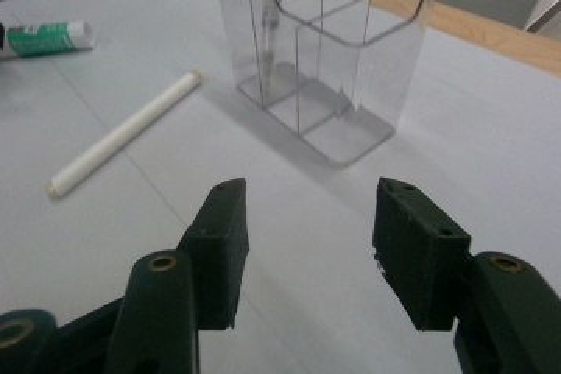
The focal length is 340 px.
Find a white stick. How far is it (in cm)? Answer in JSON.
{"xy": [78, 169], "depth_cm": 22.1}
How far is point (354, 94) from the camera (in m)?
0.176
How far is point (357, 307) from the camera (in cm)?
16.6
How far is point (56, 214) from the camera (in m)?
0.211
